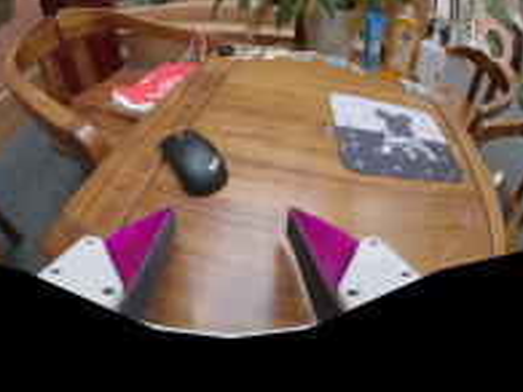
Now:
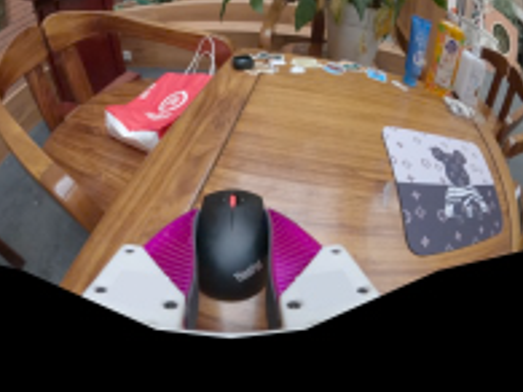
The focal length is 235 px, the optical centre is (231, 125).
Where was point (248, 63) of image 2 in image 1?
[230, 51]
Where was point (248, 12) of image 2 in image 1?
[236, 14]
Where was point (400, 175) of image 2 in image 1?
[340, 122]
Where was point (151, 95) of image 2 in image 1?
[151, 80]
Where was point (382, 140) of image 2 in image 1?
[328, 101]
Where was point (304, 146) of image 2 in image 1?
[265, 101]
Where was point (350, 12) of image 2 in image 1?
[323, 13]
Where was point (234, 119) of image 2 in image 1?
[216, 85]
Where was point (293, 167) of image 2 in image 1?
[255, 112]
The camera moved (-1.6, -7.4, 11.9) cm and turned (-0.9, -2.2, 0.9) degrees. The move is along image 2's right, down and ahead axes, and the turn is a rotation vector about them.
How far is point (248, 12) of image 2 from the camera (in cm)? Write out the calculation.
In image 1: (236, 14)
Lens distortion: too large to triangulate
Estimated depth ≈ 182.9 cm
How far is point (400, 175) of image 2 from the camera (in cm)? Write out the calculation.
In image 1: (340, 122)
Lens distortion: too large to triangulate
Estimated depth ≈ 22.1 cm
